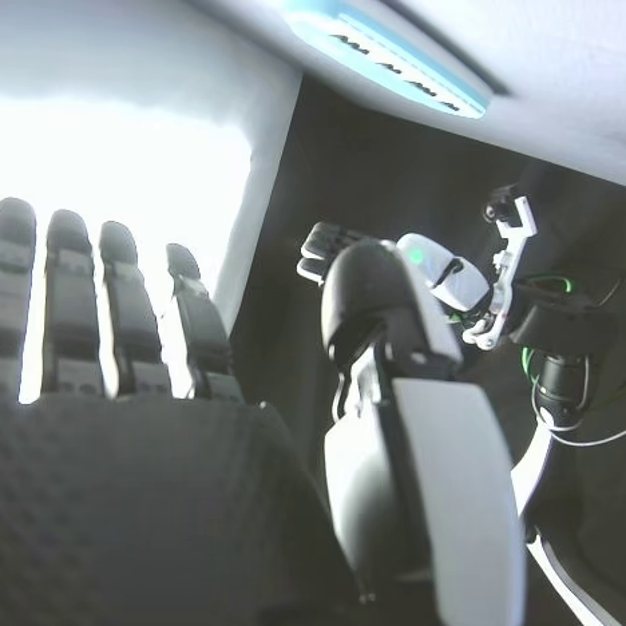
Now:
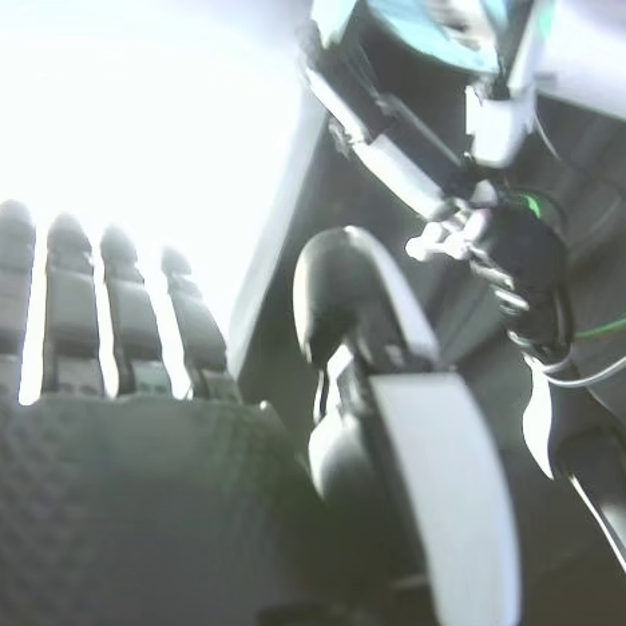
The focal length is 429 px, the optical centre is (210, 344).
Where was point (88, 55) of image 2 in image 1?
[47, 119]
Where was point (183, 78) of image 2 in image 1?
[142, 137]
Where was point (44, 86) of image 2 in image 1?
[2, 149]
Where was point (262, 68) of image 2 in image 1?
[218, 125]
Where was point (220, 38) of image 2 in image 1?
[176, 99]
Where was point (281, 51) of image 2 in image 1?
[235, 109]
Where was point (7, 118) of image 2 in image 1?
out of view
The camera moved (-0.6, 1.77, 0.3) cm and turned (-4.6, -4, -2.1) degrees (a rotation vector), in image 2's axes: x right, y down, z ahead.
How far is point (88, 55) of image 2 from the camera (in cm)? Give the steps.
Same point in image 1: (47, 119)
Lens distortion: too large to triangulate
Depth by eye ~ 37.5 cm
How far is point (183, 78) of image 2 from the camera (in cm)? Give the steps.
Same point in image 1: (142, 137)
Lens distortion: too large to triangulate
Depth by eye ~ 45.7 cm
